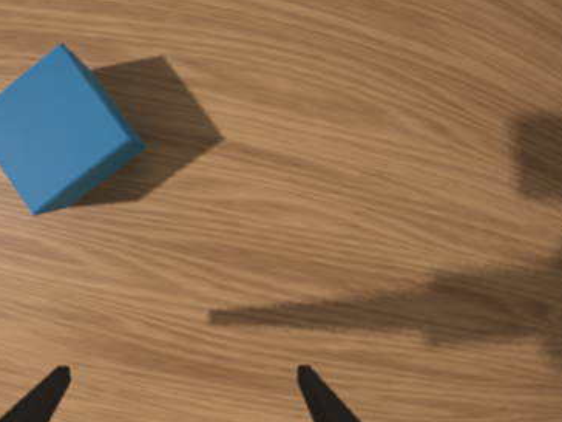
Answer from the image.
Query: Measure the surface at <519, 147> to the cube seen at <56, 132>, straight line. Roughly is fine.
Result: ~22cm
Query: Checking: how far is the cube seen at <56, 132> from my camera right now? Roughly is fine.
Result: ~14cm
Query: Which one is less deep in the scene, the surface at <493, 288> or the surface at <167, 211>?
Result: The surface at <167, 211>
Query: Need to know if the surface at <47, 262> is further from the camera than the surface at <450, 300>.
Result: No
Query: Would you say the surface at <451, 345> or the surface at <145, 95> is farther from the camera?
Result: The surface at <451, 345>
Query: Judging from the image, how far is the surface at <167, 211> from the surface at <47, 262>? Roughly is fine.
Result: ~6cm
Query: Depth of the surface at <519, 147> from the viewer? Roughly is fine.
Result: ~22cm
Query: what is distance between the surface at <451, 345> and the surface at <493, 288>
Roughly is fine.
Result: ~4cm
